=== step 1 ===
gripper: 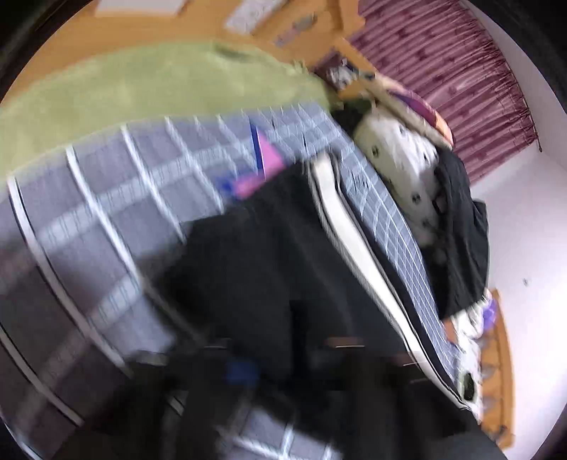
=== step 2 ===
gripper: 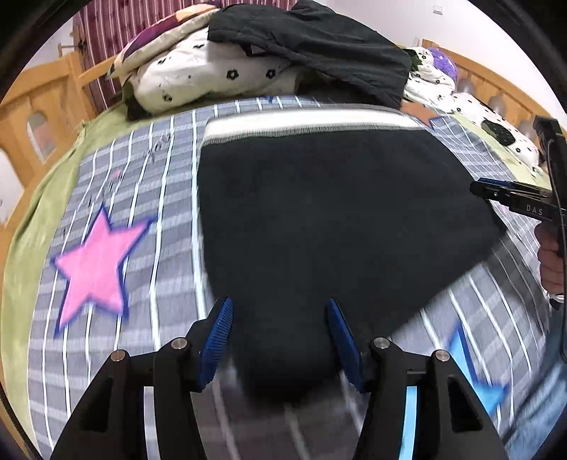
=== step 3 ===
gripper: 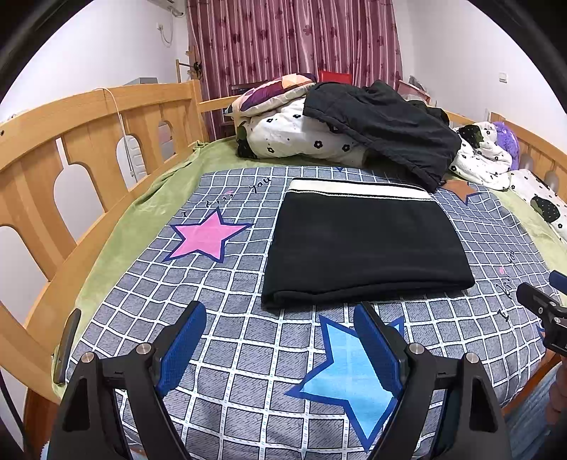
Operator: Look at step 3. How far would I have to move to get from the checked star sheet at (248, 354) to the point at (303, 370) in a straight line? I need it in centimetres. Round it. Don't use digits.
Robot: six centimetres
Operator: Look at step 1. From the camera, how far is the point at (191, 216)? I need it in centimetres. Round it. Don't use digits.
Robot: eleven centimetres
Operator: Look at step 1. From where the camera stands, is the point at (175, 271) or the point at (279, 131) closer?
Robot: the point at (175, 271)
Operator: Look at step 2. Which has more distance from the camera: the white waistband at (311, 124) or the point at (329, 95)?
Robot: the point at (329, 95)
